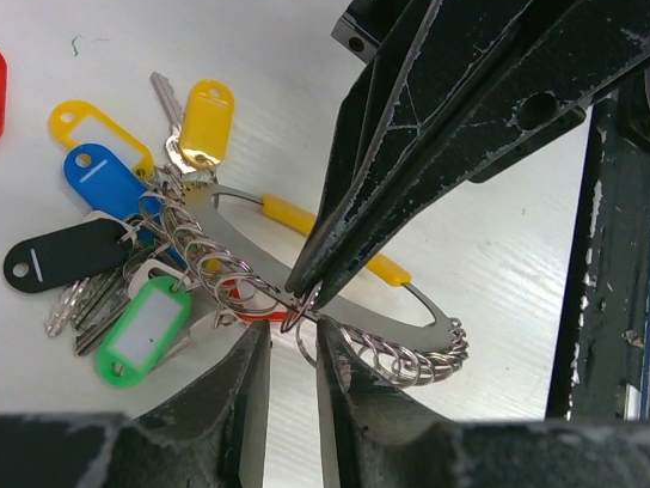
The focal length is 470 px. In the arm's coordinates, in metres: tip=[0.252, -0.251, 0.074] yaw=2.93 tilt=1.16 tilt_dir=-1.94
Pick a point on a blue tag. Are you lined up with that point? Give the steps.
Blue tag: pixel (102, 180)
Spot straight below the gripper: (244, 347)
Offset right in the picture ≈ -0.064 m
Offset up in the picture ≈ 0.067 m
Picture right, in the arm's axes = (cos(yaw), sin(yaw)) = (cos(2.93), sin(2.93)) = (-0.978, 0.210)
Picture up, in the arm's axes = (-sin(yaw), cos(yaw)) = (-0.210, -0.978)
Move = offset right × picture right + offset up × picture up = -0.064 × (-0.978, 0.210) + 0.067 × (-0.210, -0.978) = (0.049, -0.079) m
New position = tip + move = (0.252, -0.251) + (0.049, -0.079) = (0.301, -0.330) m
Distance to move = √(0.049² + (-0.079)²) = 0.093 m
Lined up (within 0.02 m)? 0.093 ≥ 0.02, so no
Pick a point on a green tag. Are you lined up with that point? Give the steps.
Green tag: pixel (141, 335)
Spot straight below the gripper: (244, 347)
Offset right in the picture ≈ -0.045 m
Offset up in the picture ≈ 0.003 m
Picture right, in the arm's axes = (cos(yaw), sin(yaw)) = (cos(2.93), sin(2.93)) = (-0.978, 0.210)
Picture up, in the arm's axes = (-sin(yaw), cos(yaw)) = (-0.210, -0.978)
Move = offset right × picture right + offset up × picture up = -0.045 × (-0.978, 0.210) + 0.003 × (-0.210, -0.978) = (0.043, -0.012) m
New position = tip + move = (0.252, -0.251) + (0.043, -0.012) = (0.295, -0.263) m
Distance to move = √(0.043² + (-0.012)²) = 0.045 m
Lined up (within 0.02 m)? 0.045 ≥ 0.02, so no
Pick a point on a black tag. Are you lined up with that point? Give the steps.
Black tag: pixel (61, 257)
Spot straight below the gripper: (244, 347)
Offset right in the picture ≈ -0.078 m
Offset up in the picture ≈ 0.032 m
Picture right, in the arm's axes = (cos(yaw), sin(yaw)) = (cos(2.93), sin(2.93)) = (-0.978, 0.210)
Picture up, in the arm's axes = (-sin(yaw), cos(yaw)) = (-0.210, -0.978)
Move = offset right × picture right + offset up × picture up = -0.078 × (-0.978, 0.210) + 0.032 × (-0.210, -0.978) = (0.070, -0.048) m
New position = tip + move = (0.252, -0.251) + (0.070, -0.048) = (0.322, -0.299) m
Distance to move = √(0.070² + (-0.048)²) = 0.085 m
Lined up (within 0.02 m)? 0.085 ≥ 0.02, so no
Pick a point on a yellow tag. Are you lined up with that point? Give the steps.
Yellow tag: pixel (208, 120)
Spot straight below the gripper: (244, 347)
Offset right in the picture ≈ -0.021 m
Offset up in the picture ≈ 0.107 m
Picture right, in the arm's axes = (cos(yaw), sin(yaw)) = (cos(2.93), sin(2.93)) = (-0.978, 0.210)
Picture up, in the arm's axes = (-sin(yaw), cos(yaw)) = (-0.210, -0.978)
Move = offset right × picture right + offset up × picture up = -0.021 × (-0.978, 0.210) + 0.107 × (-0.210, -0.978) = (-0.002, -0.109) m
New position = tip + move = (0.252, -0.251) + (-0.002, -0.109) = (0.250, -0.360) m
Distance to move = √((-0.002)² + (-0.109)²) = 0.109 m
Lined up (within 0.02 m)? 0.109 ≥ 0.02, so no
